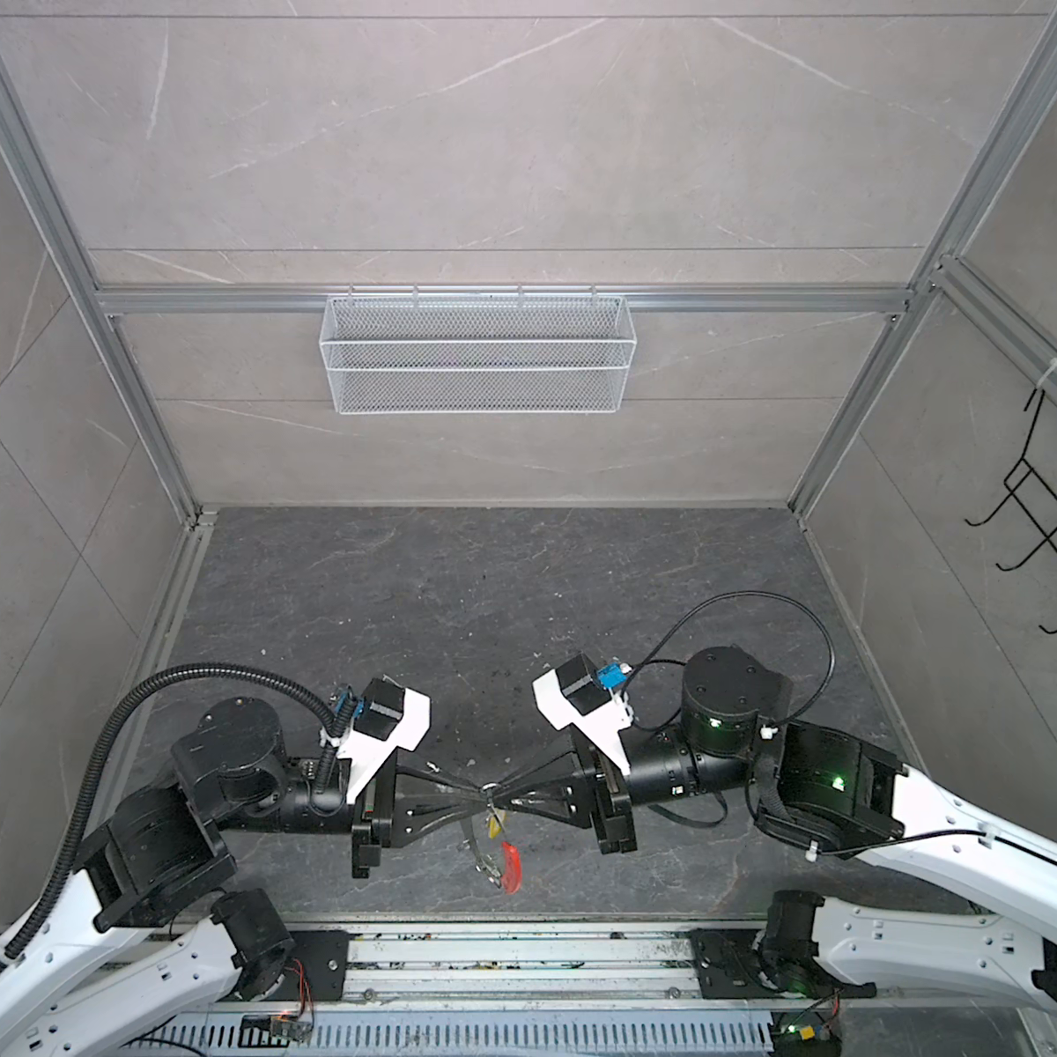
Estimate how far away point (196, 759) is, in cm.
41.9
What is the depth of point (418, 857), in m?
0.831
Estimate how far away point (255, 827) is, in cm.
48.0
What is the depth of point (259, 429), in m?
1.123
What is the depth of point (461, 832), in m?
0.848
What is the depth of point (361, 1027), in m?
0.716
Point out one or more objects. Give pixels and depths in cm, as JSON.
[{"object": "left black corrugated cable", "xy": [298, 698], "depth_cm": 43.0}, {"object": "aluminium base rail", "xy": [417, 990], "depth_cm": 74.5}]
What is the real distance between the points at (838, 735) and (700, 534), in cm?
76.4
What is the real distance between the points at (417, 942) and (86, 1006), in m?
0.366
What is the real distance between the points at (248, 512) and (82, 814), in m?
0.855
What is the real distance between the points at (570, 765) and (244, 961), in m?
0.398
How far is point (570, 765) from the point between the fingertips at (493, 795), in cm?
7.3
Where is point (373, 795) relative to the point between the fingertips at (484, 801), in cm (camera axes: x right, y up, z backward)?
-8.3, 2.1, 4.4
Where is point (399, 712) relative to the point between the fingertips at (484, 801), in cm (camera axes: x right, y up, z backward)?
-6.1, 8.9, 7.2
